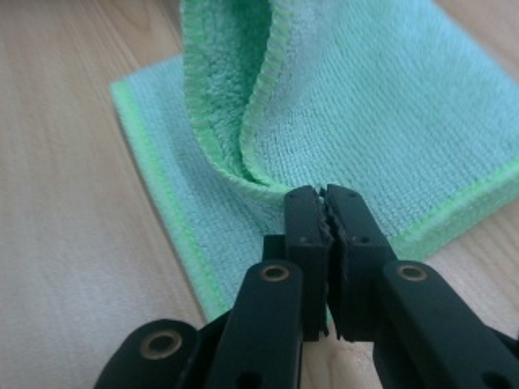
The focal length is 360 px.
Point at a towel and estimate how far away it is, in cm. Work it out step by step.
Pixel: (345, 93)
Edges: (143, 174), (505, 73)
Size in pixels = √((505 - 143)² + (174 - 73)²) = 376 px
Physical size ≈ 14.2 cm
Depth = focal length · physical size / size in pixels = 360 · 14.2 / 376 = 13.6 cm
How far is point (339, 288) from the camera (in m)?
0.080
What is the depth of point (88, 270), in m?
0.127
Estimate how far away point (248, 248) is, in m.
0.112
